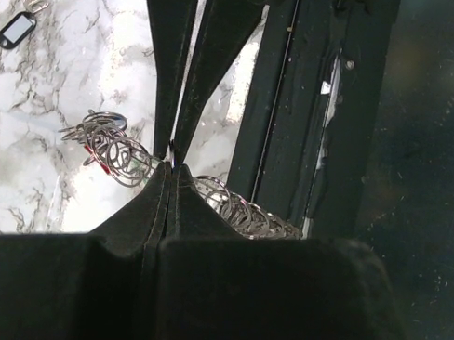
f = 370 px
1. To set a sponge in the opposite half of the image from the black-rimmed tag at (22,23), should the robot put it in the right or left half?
Right
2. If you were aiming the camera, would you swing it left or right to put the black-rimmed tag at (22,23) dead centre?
Left
